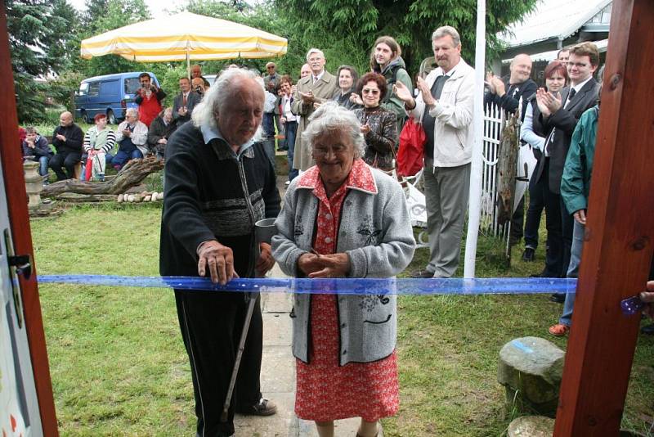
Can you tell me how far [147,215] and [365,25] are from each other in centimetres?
670

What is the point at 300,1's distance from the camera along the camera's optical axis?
13.2 metres

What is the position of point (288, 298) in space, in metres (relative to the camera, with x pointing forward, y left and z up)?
(5.19, 0.37, -0.77)

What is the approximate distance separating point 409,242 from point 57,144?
10884 millimetres

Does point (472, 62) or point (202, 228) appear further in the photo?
point (472, 62)

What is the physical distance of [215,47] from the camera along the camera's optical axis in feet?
39.3

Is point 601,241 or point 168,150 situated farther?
point 168,150

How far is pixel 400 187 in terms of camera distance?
247cm

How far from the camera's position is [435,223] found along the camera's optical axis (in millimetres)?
5500

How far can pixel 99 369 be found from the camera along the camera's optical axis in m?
3.96

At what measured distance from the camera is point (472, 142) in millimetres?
5039

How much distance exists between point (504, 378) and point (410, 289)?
3.61ft

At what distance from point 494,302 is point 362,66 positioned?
769 cm

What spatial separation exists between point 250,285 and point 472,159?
8.37 ft

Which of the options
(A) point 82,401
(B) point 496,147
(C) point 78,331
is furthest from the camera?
(B) point 496,147

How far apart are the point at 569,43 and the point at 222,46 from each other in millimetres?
13238

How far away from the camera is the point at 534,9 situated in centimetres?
1363

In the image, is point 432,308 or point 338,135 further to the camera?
point 432,308

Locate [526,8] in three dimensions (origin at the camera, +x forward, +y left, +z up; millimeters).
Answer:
(13102, -4826, 5083)

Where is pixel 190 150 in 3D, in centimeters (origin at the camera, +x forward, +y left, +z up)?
(255, 65, 32)

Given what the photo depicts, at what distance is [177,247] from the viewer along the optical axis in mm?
2641

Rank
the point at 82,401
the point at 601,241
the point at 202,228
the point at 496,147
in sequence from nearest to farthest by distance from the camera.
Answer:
the point at 601,241 → the point at 202,228 → the point at 82,401 → the point at 496,147

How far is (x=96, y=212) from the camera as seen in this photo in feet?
30.2
